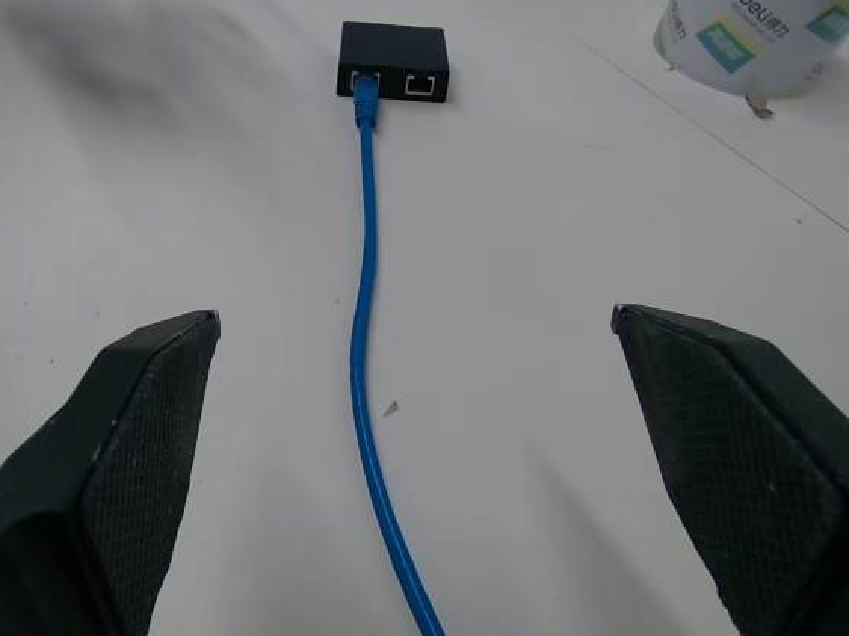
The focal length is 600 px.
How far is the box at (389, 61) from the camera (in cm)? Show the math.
Actual size ≈ 5.5 cm
Edge pixels: (338, 58), (448, 66)
Size in the image = √((448 − 338)² + (66 − 58)²) = 110 px
Distance = focal length × actual size / size in the image = 600 × 5.5 / 110 = 30.0 cm
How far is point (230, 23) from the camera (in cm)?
34.5
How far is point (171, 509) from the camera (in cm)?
7.8
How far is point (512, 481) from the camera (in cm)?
17.3
